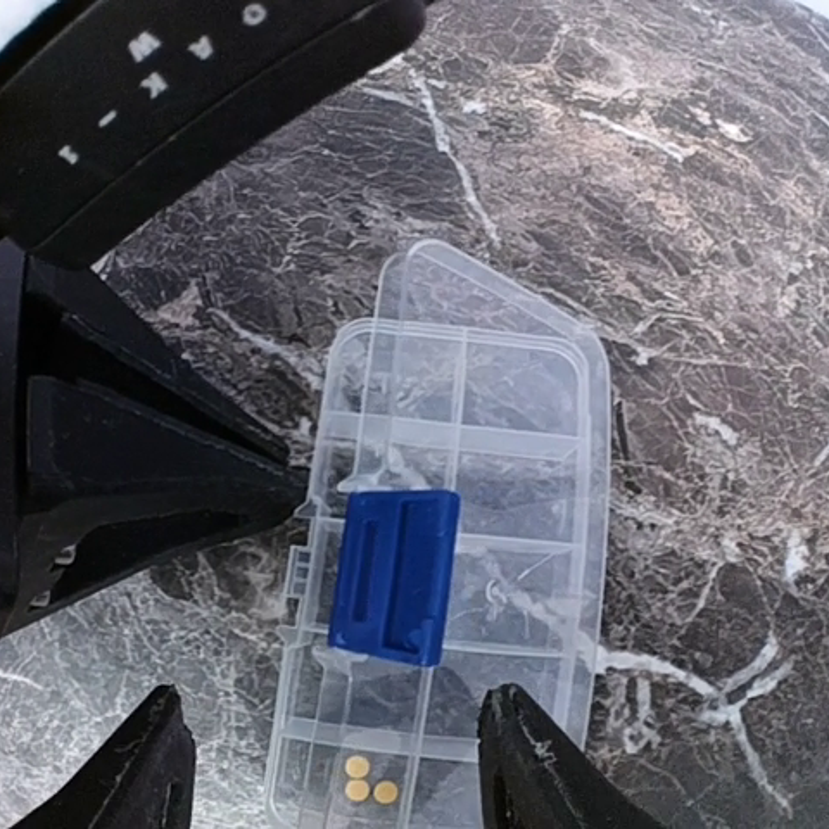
> Is the small yellow pill located at [356, 790] less than 9.4 centimetres from the gripper's fingertips?
yes
> side-to-side offset of the lid located at [467, 392] from fingertips
right by 3.5 centimetres
> Would the gripper still be short of the lid located at [467, 392] after advancing 5 centimetres in the direction it points?
yes
